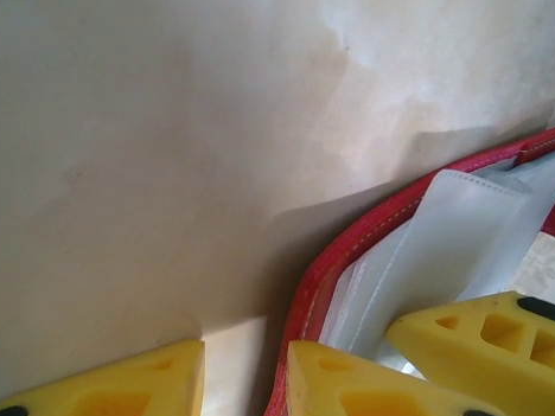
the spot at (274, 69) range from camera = 7 cm.
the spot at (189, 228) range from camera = 7 cm.
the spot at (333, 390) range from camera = 7 cm.
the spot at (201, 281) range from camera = 8 cm.
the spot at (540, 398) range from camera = 13 cm.
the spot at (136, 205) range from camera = 6 cm.
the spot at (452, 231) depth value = 14 cm.
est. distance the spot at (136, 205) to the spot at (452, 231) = 11 cm.
